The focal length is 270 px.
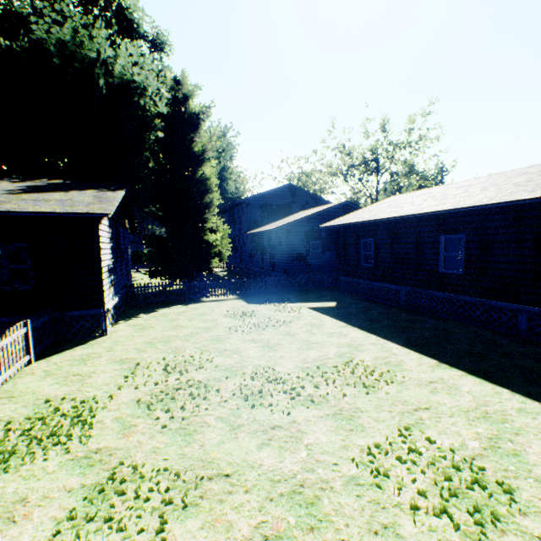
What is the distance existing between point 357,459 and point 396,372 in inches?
132

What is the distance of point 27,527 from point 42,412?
276cm

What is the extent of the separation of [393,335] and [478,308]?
265 inches

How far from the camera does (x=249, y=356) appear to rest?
8109 millimetres

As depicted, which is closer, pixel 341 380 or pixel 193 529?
pixel 193 529

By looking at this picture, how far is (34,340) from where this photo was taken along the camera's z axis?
27.0 feet

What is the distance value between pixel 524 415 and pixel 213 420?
587 cm

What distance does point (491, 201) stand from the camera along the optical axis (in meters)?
8.82

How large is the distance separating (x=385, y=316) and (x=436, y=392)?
648cm

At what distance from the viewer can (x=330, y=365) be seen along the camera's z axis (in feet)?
24.2

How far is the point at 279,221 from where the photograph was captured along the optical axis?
85.0ft

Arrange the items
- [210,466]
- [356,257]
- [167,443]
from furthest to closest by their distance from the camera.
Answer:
[356,257], [167,443], [210,466]

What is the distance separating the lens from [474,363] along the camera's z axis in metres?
7.28

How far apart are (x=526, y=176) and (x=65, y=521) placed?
1624 centimetres

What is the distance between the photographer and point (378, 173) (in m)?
43.1

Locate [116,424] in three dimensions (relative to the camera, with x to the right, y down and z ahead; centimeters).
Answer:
(-290, 290, 508)

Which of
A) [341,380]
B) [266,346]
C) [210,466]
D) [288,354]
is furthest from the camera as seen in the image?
[266,346]

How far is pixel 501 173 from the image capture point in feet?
44.0

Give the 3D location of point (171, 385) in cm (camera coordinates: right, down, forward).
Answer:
(-239, 276, 651)

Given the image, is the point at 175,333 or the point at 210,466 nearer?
the point at 210,466

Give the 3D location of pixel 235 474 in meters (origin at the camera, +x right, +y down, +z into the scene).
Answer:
(-0.51, 2.95, 3.91)

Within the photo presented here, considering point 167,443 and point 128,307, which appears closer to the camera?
point 167,443

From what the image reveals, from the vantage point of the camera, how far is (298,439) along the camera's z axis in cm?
460
